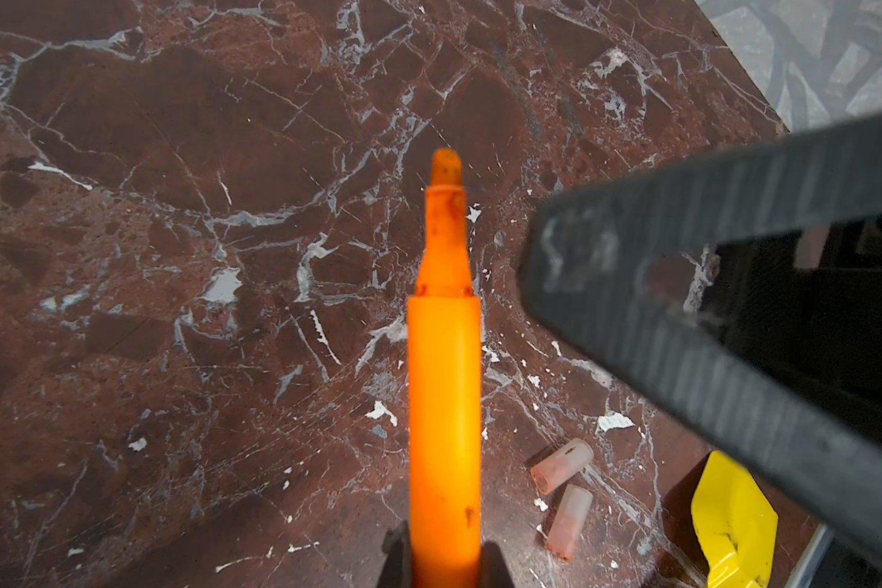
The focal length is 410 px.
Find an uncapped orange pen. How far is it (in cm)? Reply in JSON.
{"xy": [445, 381], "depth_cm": 7.8}
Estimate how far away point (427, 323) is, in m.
0.078
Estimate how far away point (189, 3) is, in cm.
25.1
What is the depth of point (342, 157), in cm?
25.6
